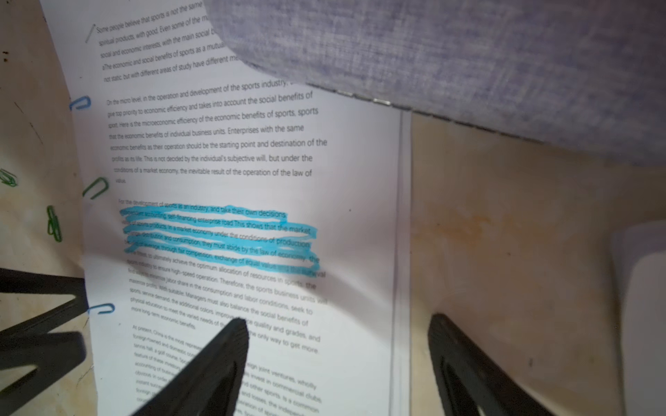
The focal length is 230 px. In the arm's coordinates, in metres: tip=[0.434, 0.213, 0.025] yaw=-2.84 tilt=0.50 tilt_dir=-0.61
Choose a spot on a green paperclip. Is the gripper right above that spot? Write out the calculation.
Green paperclip: at (100, 179)
Where the gripper would land: (349, 313)
Error right in the picture: about -0.177 m
Error up in the picture: about 0.061 m
Picture right, in the arm's axes = (cos(yaw), sin(yaw)) = (cos(-2.84), sin(-2.84)) = (-0.955, -0.297)
Picture up, in the arm's axes = (-sin(yaw), cos(yaw)) = (0.297, -0.955)
Move = error right * picture right + error up * picture up = -0.177 * (-0.955, -0.297) + 0.061 * (0.297, -0.955) = (0.187, -0.006) m
New position = tip + move = (0.434, 0.213) + (0.187, -0.006) = (0.621, 0.207) m
Length of the move = sqrt(0.187^2 + (-0.006)^2) = 0.187 m
Lined up (within 0.02 m)? 0.187 >= 0.02, so no
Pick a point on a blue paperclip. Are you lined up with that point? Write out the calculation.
Blue paperclip: at (84, 98)
Where the gripper would land: (349, 313)
Error right in the picture: about -0.181 m
Error up in the picture: about 0.111 m
Picture right, in the arm's axes = (cos(yaw), sin(yaw)) = (cos(-2.84), sin(-2.84)) = (-0.955, -0.297)
Picture up, in the arm's axes = (-sin(yaw), cos(yaw)) = (0.297, -0.955)
Move = error right * picture right + error up * picture up = -0.181 * (-0.955, -0.297) + 0.111 * (0.297, -0.955) = (0.206, -0.052) m
New position = tip + move = (0.434, 0.213) + (0.206, -0.052) = (0.640, 0.161) m
Length of the move = sqrt(0.206^2 + (-0.052)^2) = 0.212 m
Lined up (within 0.02 m)? 0.212 >= 0.02, so no
